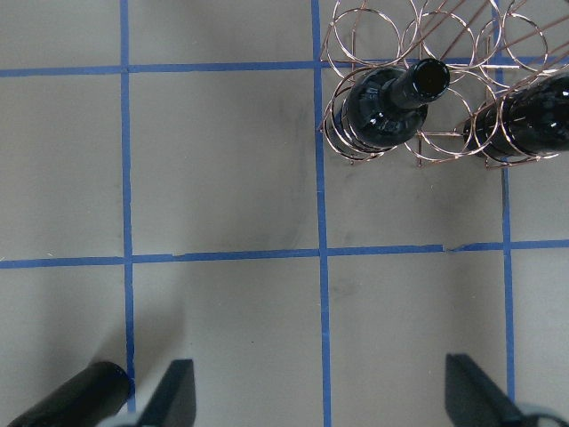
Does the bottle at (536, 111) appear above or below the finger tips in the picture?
above

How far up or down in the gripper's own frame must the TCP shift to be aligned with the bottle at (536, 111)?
up 0.132 m

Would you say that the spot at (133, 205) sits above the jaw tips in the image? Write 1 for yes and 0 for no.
1

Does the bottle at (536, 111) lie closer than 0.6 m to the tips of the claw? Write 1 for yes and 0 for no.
1

